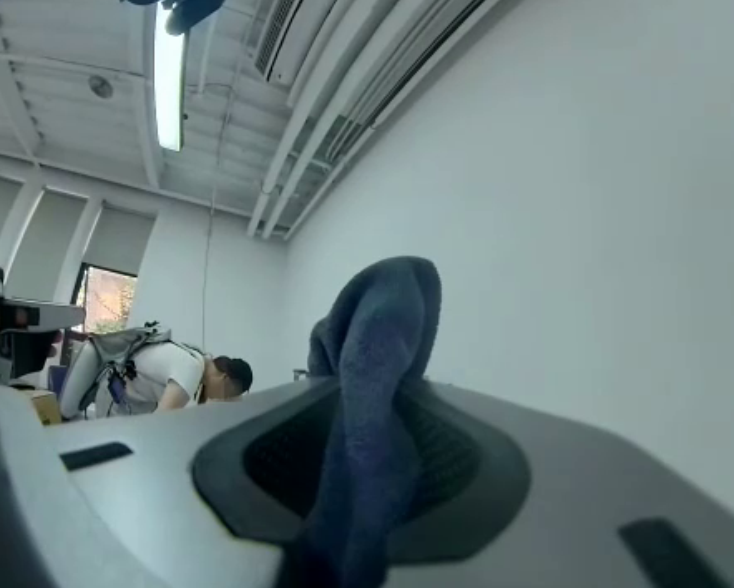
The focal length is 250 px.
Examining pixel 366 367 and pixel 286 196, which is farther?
pixel 286 196

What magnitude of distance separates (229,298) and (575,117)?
2.84 meters

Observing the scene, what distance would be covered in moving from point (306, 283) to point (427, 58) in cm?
175.4

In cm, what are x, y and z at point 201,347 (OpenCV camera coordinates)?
(-158.3, 56.2, 218.3)

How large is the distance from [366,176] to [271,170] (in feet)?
2.58

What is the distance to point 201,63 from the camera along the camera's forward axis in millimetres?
874

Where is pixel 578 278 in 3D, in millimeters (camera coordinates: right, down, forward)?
(471, -20, 464)

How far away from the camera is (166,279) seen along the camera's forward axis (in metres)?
2.10

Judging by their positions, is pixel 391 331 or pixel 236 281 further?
pixel 236 281

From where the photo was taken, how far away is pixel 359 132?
1393mm

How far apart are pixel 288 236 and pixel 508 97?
2446mm

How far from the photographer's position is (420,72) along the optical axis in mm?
883

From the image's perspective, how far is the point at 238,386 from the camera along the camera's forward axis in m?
1.20

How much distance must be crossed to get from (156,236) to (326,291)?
2.02 metres

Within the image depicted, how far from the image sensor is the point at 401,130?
3.746 ft

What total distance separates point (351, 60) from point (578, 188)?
47.66 inches

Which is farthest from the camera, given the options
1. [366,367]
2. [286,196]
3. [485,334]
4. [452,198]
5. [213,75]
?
[286,196]

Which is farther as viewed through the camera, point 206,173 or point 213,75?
point 206,173

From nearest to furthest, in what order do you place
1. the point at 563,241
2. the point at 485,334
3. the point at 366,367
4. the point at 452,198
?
1. the point at 366,367
2. the point at 563,241
3. the point at 485,334
4. the point at 452,198

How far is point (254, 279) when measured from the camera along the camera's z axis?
2.60 meters

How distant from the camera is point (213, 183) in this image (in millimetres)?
2216

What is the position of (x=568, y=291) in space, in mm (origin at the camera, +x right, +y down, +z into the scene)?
(456, 8, 483)

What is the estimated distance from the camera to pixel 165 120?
1.14m
